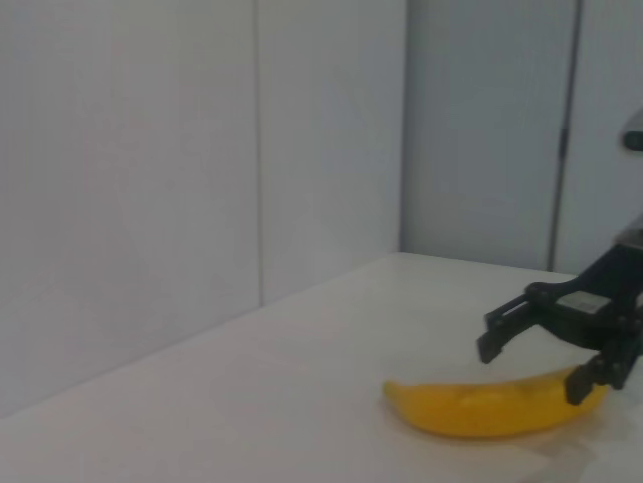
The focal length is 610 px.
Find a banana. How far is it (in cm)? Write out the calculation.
Position in the image: (472, 411)
Edge pixels: (397, 413), (600, 399)
Size in the image = sqrt((600 - 397)^2 + (413 - 399)^2) = 203 px
Actual size: about 16.4 cm
Distance = focal length * actual size / size in the image = 610 * 16.4 / 203 = 49.3 cm
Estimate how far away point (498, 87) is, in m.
0.91
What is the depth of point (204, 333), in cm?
65.8
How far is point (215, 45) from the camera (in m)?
0.62
